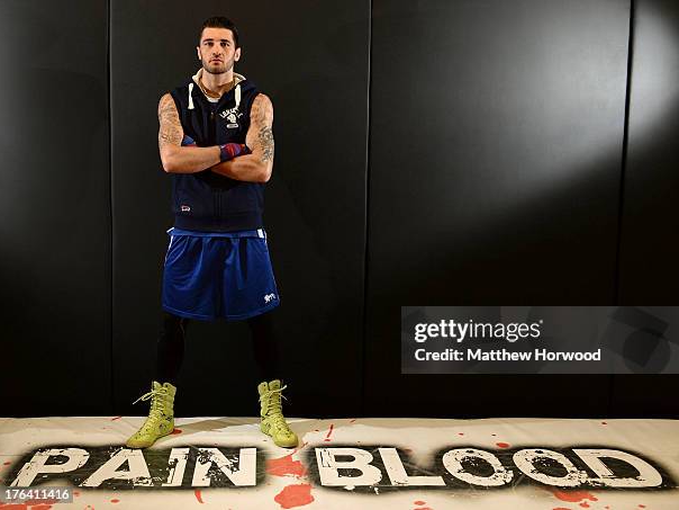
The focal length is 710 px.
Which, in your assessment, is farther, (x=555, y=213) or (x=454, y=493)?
(x=555, y=213)

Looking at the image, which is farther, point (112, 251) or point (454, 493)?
point (112, 251)

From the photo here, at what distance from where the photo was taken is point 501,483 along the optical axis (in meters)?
2.57

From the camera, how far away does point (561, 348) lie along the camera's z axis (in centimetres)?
326

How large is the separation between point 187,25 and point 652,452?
2.59 m

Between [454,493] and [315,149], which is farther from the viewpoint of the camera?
[315,149]

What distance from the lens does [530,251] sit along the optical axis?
10.5 feet

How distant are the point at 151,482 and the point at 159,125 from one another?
4.76 feet

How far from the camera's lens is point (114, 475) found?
2561 millimetres

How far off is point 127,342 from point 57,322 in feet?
1.02

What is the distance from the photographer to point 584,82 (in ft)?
10.3

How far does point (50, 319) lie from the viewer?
313cm

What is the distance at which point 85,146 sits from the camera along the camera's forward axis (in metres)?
3.05

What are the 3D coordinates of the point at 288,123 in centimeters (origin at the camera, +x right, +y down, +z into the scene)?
(-22, -57, 309)

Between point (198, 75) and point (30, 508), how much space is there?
1685 mm

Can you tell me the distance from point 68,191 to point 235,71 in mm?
887

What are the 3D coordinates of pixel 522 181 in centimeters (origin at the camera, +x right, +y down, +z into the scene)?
(81, -32, 317)

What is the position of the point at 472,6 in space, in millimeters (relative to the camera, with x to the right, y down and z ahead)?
(571, -1065, 3064)

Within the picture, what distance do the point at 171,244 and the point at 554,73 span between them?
1800 millimetres

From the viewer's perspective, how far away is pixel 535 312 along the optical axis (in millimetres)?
3238

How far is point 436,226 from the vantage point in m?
3.18
